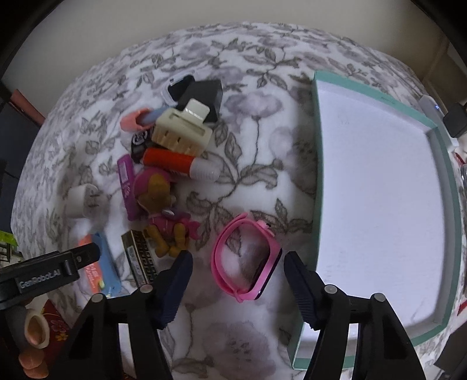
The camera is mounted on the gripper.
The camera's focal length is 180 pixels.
Set the gripper width for the pink watch at (263, 273): how wide is it?
A) 13.2 centimetres
B) 9.4 centimetres
C) 6.7 centimetres
D) 4.8 centimetres
-> D
